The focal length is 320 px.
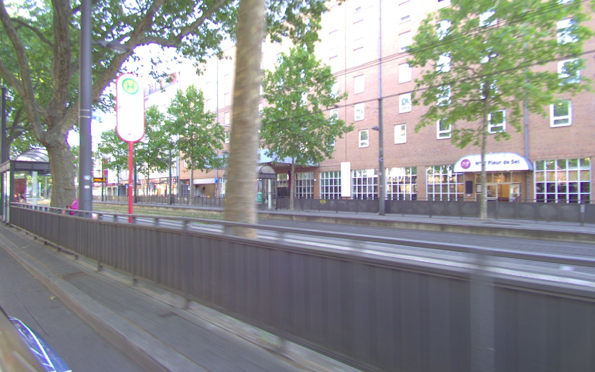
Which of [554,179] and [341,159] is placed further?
[341,159]

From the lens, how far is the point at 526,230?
10.7 metres

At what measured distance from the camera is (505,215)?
13968 mm

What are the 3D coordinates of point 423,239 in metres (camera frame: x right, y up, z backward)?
(4.14, -1.72, -10.62)

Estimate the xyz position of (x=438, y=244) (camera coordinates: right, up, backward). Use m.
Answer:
(4.17, -1.68, -9.55)

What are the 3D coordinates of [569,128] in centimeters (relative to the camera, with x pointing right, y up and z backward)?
(1860, 383, -2214)

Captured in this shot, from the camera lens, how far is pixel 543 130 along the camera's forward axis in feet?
75.8

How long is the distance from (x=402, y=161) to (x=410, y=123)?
11.1 feet

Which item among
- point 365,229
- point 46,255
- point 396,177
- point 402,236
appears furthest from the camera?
point 396,177

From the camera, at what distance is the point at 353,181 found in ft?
112

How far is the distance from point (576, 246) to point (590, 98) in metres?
18.2

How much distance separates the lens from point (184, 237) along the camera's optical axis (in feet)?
29.8

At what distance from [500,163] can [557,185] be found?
4.42 metres

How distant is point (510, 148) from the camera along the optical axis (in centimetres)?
2438

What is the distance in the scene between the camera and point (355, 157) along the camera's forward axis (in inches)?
1305

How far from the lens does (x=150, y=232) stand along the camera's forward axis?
1051 cm

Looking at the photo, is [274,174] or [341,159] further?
[341,159]

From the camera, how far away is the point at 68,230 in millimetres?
6562

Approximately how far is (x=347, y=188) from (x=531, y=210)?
68.0 feet

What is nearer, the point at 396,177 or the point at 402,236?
the point at 402,236

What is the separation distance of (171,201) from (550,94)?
3261 centimetres

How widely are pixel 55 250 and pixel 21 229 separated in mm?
5021

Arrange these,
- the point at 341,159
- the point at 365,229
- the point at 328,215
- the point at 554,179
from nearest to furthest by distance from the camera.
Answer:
the point at 365,229
the point at 328,215
the point at 554,179
the point at 341,159
